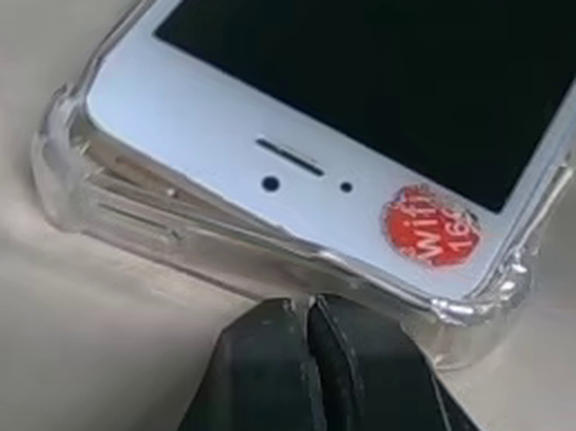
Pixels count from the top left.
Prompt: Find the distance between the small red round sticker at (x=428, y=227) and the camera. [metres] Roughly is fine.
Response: 0.11 m.

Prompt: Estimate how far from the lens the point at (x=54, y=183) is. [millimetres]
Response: 106 mm.

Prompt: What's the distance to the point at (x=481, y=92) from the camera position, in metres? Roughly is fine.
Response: 0.12 m.

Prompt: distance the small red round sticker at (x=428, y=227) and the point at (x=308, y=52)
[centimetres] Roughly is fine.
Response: 3 cm.

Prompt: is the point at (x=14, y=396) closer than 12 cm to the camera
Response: Yes.

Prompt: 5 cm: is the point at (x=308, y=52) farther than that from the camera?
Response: Yes.

